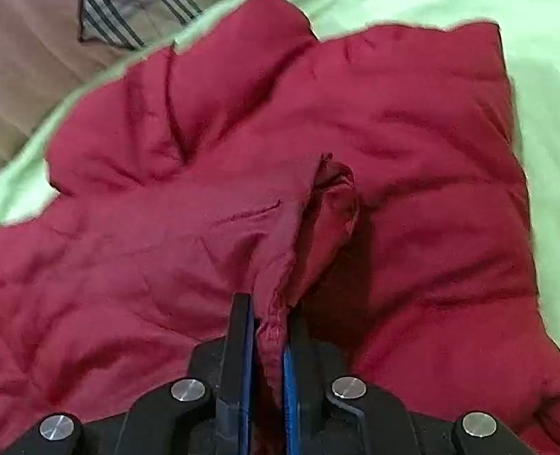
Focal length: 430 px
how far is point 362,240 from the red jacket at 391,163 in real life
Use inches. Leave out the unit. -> 1.2
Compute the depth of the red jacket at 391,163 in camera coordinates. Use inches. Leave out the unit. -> 5.6
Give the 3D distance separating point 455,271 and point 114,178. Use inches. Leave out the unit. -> 10.2
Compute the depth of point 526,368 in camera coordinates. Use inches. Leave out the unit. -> 4.1
